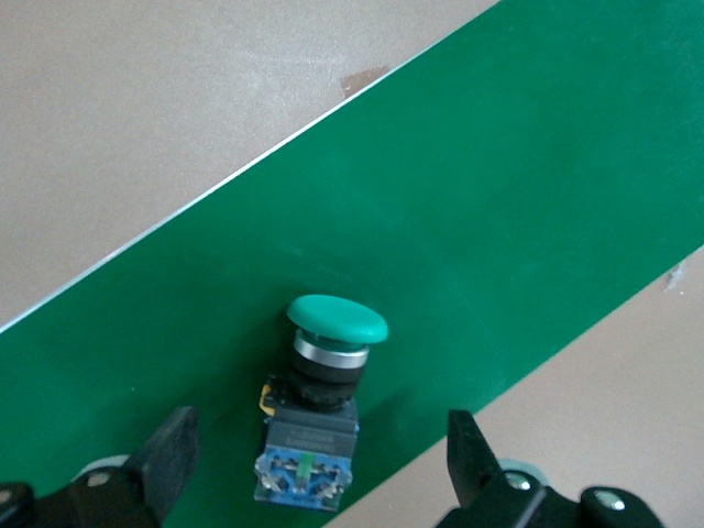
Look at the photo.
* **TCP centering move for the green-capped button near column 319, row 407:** Left: 3 millimeters, up: 6 millimeters.
